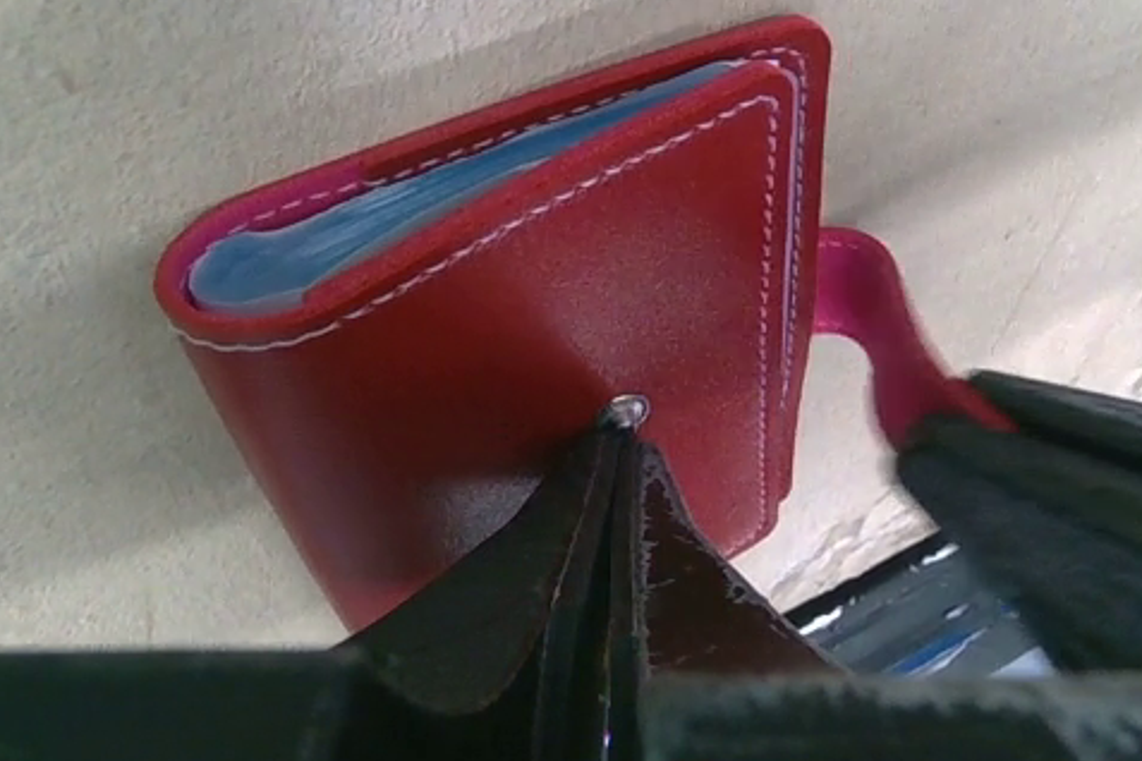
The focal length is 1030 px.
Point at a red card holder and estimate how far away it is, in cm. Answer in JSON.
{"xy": [609, 281], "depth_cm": 12.0}
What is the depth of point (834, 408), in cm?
19.9
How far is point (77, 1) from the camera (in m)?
0.085
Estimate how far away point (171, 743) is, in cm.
3.1
